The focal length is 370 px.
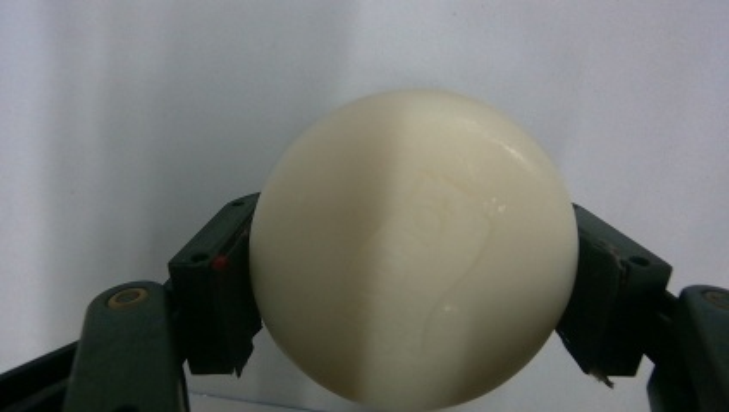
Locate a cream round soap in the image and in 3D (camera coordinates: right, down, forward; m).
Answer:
(413,249), at (0.009, 0.008, 0.069)

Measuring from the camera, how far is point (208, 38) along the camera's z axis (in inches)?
3.85

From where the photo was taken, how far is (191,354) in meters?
0.071

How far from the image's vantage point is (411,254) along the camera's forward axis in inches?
2.73

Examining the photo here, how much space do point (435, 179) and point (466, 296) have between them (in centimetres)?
2.3

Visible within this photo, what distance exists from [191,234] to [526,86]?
0.336 feet

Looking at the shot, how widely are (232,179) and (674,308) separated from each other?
0.103 meters

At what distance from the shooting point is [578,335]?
0.250ft

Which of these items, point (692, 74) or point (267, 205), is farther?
point (692, 74)

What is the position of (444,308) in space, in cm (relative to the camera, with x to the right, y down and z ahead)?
(1.5, 1.9, 7.1)

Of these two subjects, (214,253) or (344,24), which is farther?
(344,24)

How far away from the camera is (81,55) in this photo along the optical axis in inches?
3.88

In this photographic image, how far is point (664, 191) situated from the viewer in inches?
4.14

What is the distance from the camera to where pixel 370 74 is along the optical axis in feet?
0.329

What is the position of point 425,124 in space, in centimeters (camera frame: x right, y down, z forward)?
(1.1, -1.5, 6.8)

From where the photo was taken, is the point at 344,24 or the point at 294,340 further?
the point at 344,24

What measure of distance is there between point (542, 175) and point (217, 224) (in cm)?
6.7

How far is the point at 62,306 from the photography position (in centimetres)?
11.3
